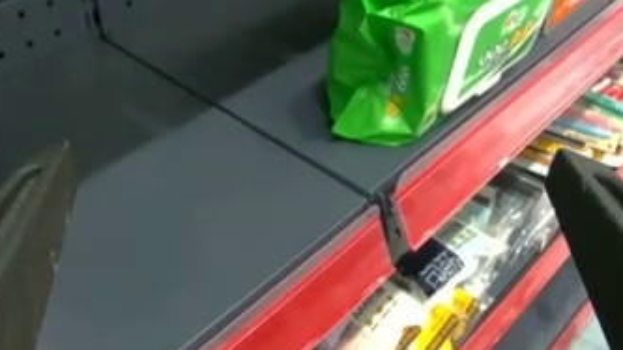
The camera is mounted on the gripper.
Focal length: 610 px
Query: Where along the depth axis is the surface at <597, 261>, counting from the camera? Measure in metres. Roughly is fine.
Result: Roughly 0.11 m.
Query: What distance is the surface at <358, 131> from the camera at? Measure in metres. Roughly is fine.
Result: Roughly 0.40 m.
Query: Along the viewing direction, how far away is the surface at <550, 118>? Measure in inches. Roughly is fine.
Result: Roughly 19 in.
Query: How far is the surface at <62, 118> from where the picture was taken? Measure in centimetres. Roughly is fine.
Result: Roughly 44 cm.
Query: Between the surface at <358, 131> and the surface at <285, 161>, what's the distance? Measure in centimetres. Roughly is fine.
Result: Roughly 5 cm.
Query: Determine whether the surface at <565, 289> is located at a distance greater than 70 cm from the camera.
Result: Yep.
